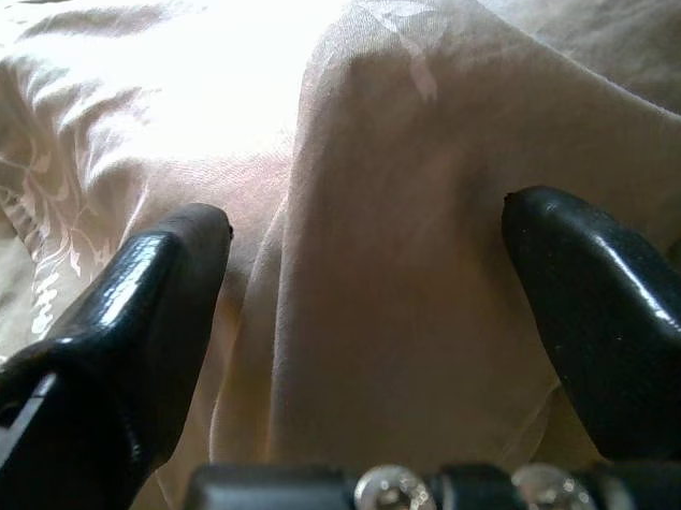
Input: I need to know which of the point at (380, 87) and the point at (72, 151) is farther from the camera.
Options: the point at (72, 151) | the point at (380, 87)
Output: the point at (72, 151)
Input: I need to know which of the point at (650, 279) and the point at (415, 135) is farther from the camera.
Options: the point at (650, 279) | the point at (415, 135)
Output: the point at (415, 135)
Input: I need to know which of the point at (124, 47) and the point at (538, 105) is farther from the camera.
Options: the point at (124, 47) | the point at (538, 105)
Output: the point at (124, 47)
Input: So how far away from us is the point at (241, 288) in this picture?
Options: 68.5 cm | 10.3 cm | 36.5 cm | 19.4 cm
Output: 10.3 cm
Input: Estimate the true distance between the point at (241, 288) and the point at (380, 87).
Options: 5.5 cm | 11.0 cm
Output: 5.5 cm
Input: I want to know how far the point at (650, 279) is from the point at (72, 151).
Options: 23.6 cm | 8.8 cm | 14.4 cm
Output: 23.6 cm
